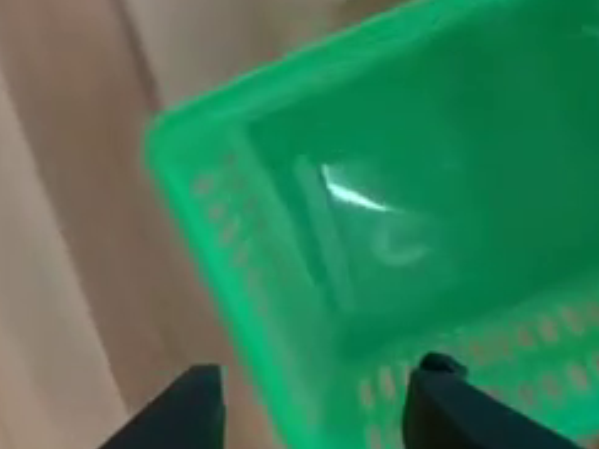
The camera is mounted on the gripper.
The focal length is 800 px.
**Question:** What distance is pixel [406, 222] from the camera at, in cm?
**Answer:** About 24.6 centimeters.

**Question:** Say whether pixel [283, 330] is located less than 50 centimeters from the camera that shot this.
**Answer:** Yep.

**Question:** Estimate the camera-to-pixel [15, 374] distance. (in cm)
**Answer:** About 26.1 centimeters.

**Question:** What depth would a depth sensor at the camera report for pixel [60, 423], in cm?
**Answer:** About 26.6 centimeters.

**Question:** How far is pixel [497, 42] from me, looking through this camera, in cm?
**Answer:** About 23.2 centimeters.

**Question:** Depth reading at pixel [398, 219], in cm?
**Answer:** About 24.6 centimeters.

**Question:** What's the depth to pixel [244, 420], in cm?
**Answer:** About 26.4 centimeters.

